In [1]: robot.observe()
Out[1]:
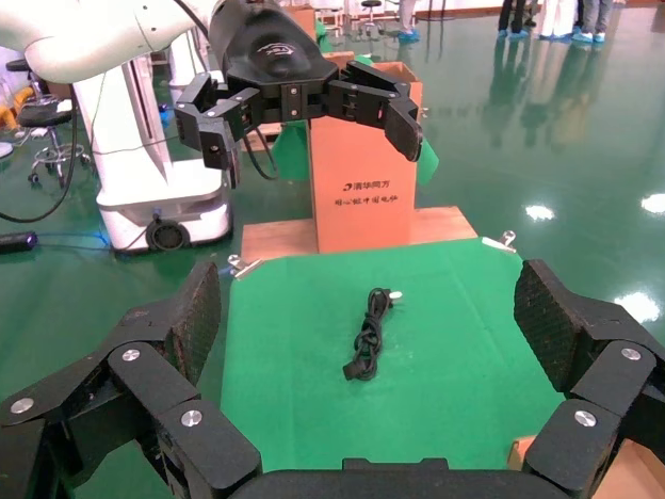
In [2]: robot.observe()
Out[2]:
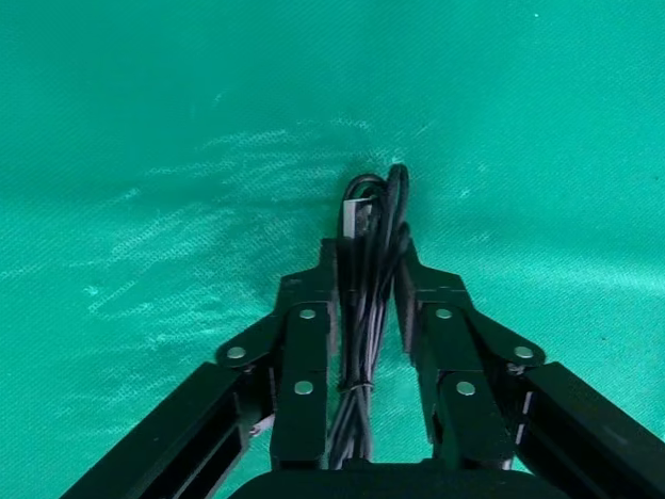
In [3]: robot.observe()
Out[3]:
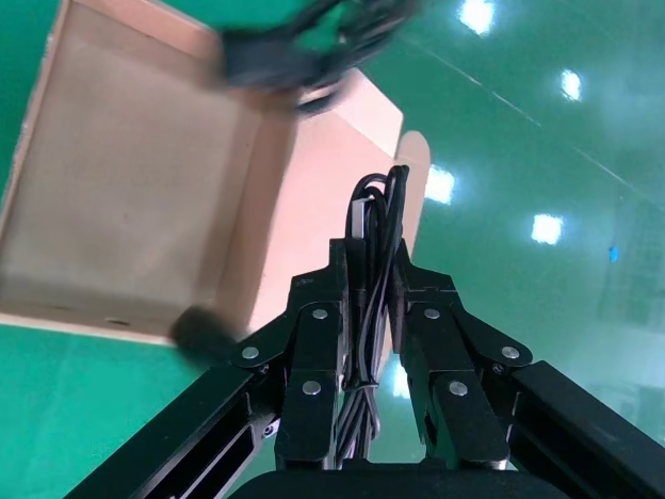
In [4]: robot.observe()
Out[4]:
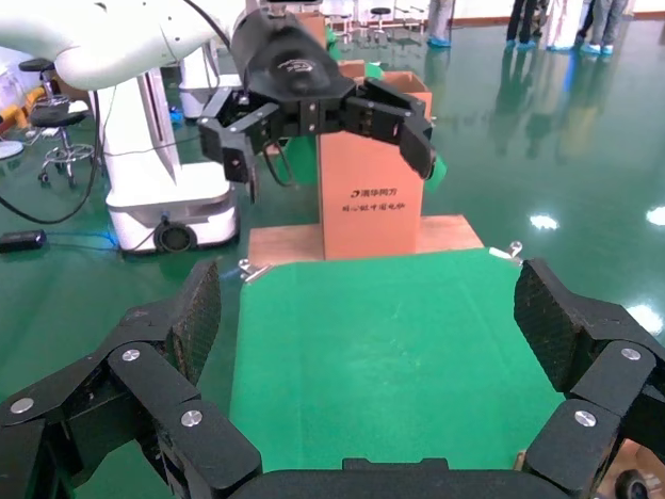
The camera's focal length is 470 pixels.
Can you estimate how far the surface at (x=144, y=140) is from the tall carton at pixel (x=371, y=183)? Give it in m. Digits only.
0.99

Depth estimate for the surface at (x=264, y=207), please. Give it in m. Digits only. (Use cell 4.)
2.47

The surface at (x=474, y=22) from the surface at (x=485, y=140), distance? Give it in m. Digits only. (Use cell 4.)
3.71

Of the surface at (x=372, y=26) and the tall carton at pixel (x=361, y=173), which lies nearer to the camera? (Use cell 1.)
tall carton at pixel (x=361, y=173)

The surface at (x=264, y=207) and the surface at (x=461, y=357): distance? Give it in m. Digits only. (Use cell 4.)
1.86

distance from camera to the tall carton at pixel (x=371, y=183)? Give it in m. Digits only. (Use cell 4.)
1.72

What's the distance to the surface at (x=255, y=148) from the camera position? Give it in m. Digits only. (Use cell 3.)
0.42

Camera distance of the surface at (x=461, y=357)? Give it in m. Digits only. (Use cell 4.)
0.75

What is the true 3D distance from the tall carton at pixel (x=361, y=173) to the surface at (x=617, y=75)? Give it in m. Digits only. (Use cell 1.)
3.32

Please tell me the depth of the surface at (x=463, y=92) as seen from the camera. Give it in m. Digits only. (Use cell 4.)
3.87

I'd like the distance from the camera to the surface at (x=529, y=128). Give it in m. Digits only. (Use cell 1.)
3.01

